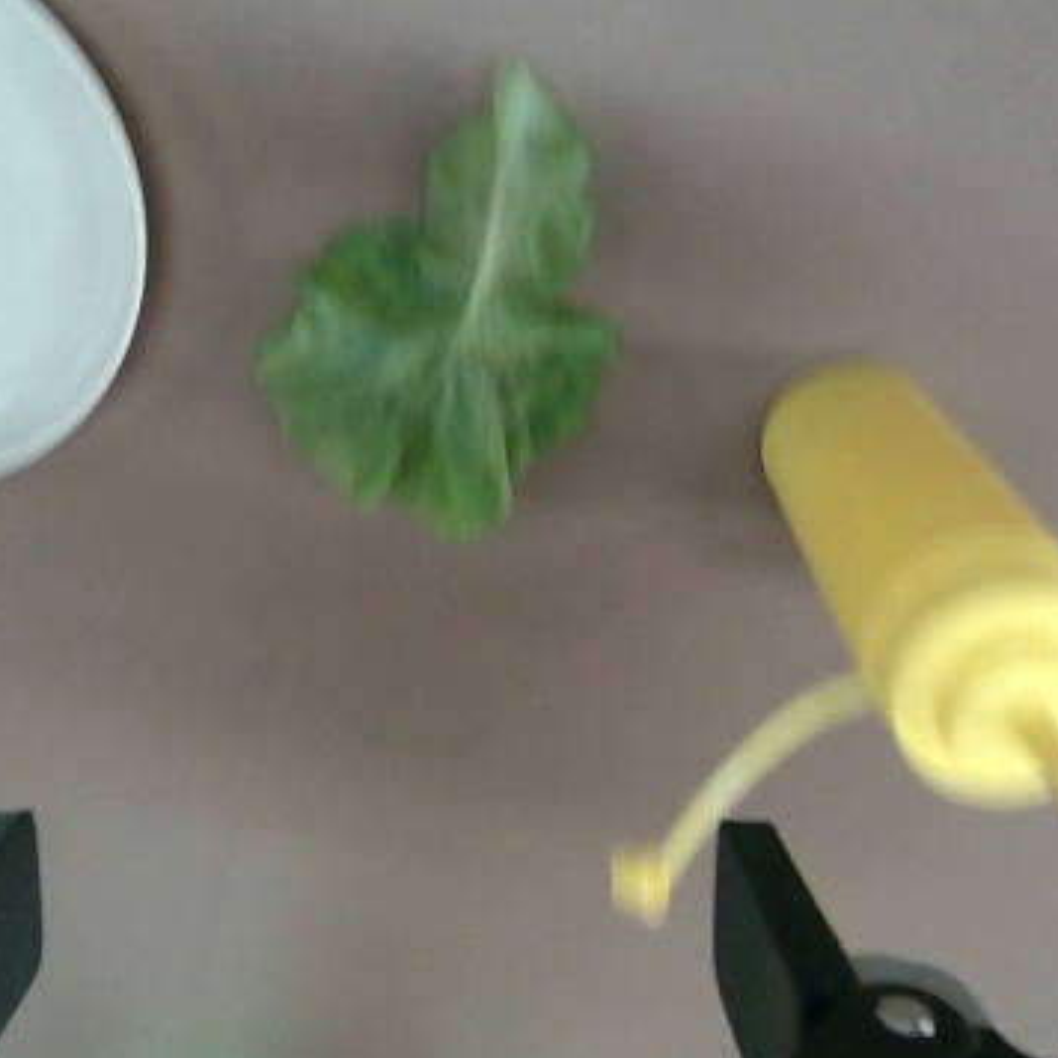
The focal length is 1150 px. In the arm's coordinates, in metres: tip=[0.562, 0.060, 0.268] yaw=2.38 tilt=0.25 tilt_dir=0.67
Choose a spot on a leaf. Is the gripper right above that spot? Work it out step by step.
Leaf: pixel (435, 364)
Spot straight below the gripper: (450, 338)
Gap right in the picture ≈ -0.005 m
Gap up in the picture ≈ -0.010 m
Picture right, in the arm's axes = (cos(yaw), sin(yaw)) = (cos(2.38), sin(2.38)) = (-0.724, 0.690)
Picture up, in the arm's axes = (-sin(yaw), cos(yaw)) = (-0.690, -0.724)
Move = gap right × picture right + gap up × picture up = -0.005 × (-0.724, 0.690) + (-0.010) × (-0.690, -0.724) = (0.011, 0.004) m
New position = tip + move = (0.562, 0.060) + (0.011, 0.004) = (0.573, 0.064) m
Length of the move = √(0.011² + 0.004²) = 0.012 m
Lined up (within 0.02 m)? 0.012 < 0.02, so yes
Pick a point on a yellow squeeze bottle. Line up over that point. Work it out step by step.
Yellow squeeze bottle: pixel (997, 661)
Spot straight below the gripper: (450, 338)
Gap right in the picture ≈ 0.135 m
Gap up in the picture ≈ -0.037 m
Picture right, in the arm's axes = (cos(yaw), sin(yaw)) = (cos(2.38), sin(2.38)) = (-0.724, 0.690)
Picture up, in the arm's axes = (-sin(yaw), cos(yaw)) = (-0.690, -0.724)
Move = gap right × picture right + gap up × picture up = 0.135 × (-0.724, 0.690) + (-0.037) × (-0.690, -0.724) = (-0.072, 0.120) m
New position = tip + move = (0.562, 0.060) + (-0.072, 0.120) = (0.490, 0.180) m
Length of the move = √((-0.072)² + 0.120²) = 0.140 m
Lined up before moving (within 0.02 m)? 0.140 ≥ 0.02, so no
